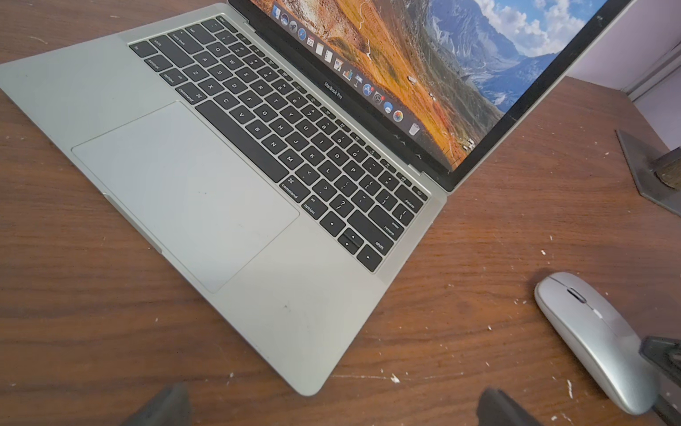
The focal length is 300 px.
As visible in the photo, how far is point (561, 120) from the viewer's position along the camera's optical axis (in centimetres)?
54.6

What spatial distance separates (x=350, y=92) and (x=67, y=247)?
0.878 feet

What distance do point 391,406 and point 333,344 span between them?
55 millimetres

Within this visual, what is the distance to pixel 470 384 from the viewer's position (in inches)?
9.06

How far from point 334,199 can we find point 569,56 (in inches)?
7.94

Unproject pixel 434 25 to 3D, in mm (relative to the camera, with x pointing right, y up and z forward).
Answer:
(79, 148, 260)

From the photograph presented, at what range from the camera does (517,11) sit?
9.03 inches

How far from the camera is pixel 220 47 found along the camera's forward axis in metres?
0.331

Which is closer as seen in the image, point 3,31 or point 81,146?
point 81,146

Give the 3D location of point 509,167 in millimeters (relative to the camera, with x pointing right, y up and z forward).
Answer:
(229, 57, 417)

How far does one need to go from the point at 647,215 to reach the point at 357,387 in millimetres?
540

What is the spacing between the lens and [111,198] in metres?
0.207

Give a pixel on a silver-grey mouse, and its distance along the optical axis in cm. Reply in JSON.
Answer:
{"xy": [590, 331], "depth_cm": 27.4}

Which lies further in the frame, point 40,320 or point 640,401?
point 640,401

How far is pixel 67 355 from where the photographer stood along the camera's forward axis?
0.157 metres

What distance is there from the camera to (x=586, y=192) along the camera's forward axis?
448 mm

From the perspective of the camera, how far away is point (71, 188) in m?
0.205

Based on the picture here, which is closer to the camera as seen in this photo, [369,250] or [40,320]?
[40,320]
